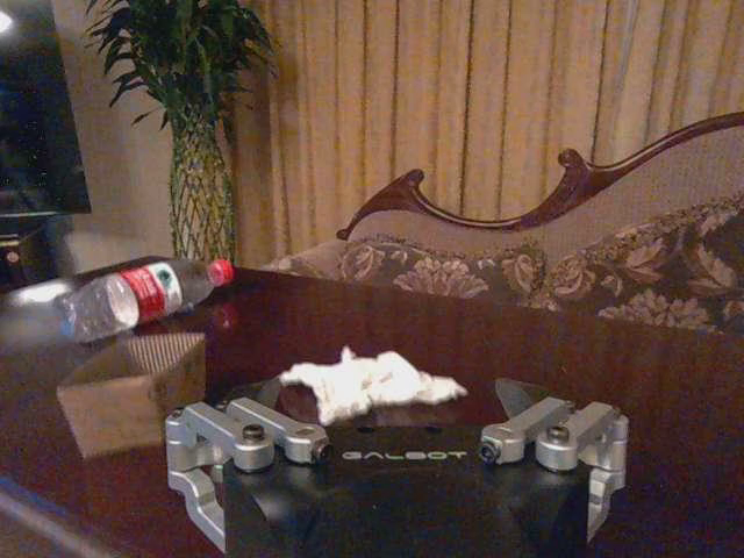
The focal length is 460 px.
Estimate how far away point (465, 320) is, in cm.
52.5
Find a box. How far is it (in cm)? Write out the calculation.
Position in the image: (117, 398)
Edge pixels: (62, 405), (205, 380)
Apparent span = √((205 − 62)² + (405 − 380)²) = 145 px
Physical span ≈ 10.0 cm
Distance from the camera = focal length × physical span ÷ apparent span = 460 × 10.0 ÷ 145 = 31.7 cm
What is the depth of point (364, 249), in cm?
165.8
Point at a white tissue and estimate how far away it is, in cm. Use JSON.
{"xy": [355, 384], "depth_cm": 35.8}
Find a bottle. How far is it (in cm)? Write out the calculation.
Position in the image: (120, 301)
Edge pixels: (137, 267), (154, 319)
Apparent span = √((154 − 137)² + (319 − 267)²) = 55 px
Physical span ≈ 6.2 cm
Distance from the camera = focal length × physical span ÷ apparent span = 460 × 6.2 ÷ 55 = 51.9 cm
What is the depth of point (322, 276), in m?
1.595
